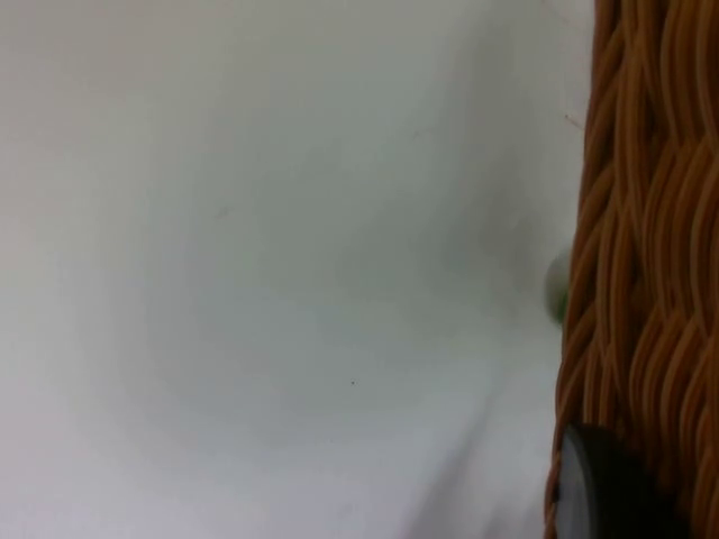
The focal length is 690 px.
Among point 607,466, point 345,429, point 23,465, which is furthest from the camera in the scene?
point 345,429

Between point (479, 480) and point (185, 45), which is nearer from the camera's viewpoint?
point (185, 45)

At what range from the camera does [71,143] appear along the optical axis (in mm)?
270

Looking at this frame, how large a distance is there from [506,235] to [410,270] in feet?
0.213

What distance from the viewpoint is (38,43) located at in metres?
0.265

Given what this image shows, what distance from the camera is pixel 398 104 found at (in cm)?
34.4

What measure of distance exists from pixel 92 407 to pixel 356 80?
7.43 inches

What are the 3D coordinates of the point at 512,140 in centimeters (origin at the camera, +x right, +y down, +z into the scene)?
(8.2, -7.8, 38.0)

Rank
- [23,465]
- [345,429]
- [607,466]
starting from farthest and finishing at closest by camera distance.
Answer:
[345,429] → [23,465] → [607,466]

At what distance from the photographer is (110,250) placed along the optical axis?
0.910ft

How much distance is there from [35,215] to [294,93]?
12.3 centimetres

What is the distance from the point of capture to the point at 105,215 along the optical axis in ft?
0.906

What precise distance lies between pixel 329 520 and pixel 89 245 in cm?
16.4

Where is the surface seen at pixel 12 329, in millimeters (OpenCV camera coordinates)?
(-131, 18, 260)

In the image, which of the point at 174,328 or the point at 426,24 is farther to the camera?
the point at 426,24

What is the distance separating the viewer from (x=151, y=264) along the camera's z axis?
0.935 feet

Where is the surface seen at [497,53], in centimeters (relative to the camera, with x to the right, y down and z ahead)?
(7.2, -12.4, 37.5)

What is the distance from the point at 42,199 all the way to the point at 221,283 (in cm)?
7.7

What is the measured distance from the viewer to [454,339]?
36.0cm

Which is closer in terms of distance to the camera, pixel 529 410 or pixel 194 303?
pixel 194 303

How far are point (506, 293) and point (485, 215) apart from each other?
4.5 cm

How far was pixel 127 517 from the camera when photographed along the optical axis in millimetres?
280

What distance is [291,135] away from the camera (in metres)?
0.316
